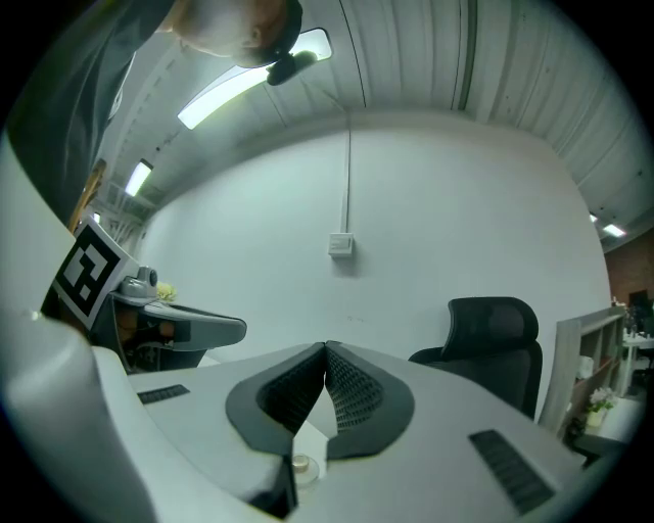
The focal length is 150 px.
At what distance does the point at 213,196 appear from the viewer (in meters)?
1.054

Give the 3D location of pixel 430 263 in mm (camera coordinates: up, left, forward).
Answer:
(-15, -359, 482)

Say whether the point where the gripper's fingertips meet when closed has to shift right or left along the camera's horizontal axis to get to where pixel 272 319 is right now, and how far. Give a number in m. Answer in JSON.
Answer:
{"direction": "left", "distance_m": 0.214}

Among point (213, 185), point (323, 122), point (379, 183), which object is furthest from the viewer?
point (213, 185)

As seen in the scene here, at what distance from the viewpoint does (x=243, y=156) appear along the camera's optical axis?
3.699 ft

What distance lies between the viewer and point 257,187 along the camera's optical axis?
0.885 m

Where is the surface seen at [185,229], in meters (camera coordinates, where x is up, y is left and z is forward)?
(0.259, 1.254, 1.057)

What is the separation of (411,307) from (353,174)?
0.648m

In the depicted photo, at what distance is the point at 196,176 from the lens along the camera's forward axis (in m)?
1.429

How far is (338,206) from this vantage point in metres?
0.656

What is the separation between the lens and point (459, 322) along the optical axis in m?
0.316

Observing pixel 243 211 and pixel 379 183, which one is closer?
pixel 379 183

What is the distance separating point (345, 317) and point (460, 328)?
0.343 metres

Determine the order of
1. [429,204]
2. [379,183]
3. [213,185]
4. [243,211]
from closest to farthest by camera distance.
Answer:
[429,204], [379,183], [243,211], [213,185]

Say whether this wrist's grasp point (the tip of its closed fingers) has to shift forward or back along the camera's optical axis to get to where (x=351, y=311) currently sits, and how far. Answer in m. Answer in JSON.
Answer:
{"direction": "forward", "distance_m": 0.397}

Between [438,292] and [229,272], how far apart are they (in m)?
0.925

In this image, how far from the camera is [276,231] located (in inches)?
27.95

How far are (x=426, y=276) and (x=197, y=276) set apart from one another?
1203 mm

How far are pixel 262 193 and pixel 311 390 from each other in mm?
981

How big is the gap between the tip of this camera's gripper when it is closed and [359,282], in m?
0.439

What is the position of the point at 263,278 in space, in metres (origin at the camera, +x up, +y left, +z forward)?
(-0.086, 0.285, 0.645)

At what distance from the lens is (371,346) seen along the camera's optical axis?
17.55 inches

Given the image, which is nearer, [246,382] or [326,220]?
[246,382]

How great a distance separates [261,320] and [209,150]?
190.5cm

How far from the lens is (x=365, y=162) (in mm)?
709

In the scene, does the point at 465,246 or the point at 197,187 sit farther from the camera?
the point at 197,187

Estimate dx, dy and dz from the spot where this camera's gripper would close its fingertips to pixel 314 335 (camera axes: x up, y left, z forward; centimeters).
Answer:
(-21.6, 4.2, 39.9)
